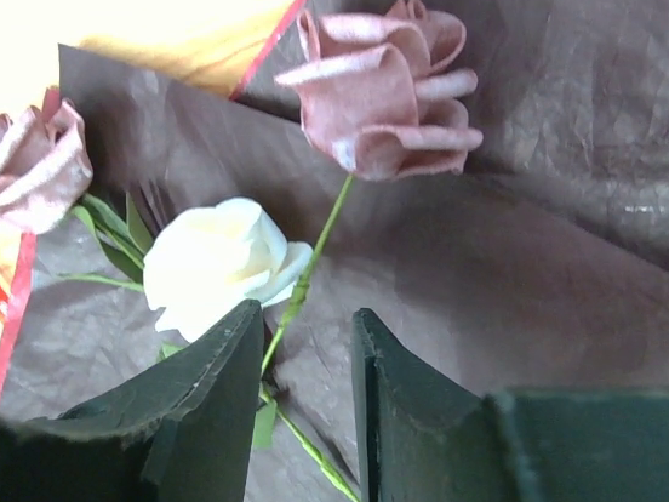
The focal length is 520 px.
Which is closer to where the photo was taken from, pixel (469, 146) or pixel (655, 377)? Answer: pixel (469, 146)
Of pixel (206, 414) and the white rose seen at (223, 266), which one is farther from the camera? Answer: the white rose seen at (223, 266)
Need depth of pixel (470, 4) from the camera. Answer: ~13.6 cm
What depth does the camera see pixel (178, 98) at? Answer: ~16.3 cm
Give the depth of pixel (491, 35) relative to the camera. Answer: ~13.5 cm
How far back from the lens is pixel (12, 257)? Answer: ~21.6 cm
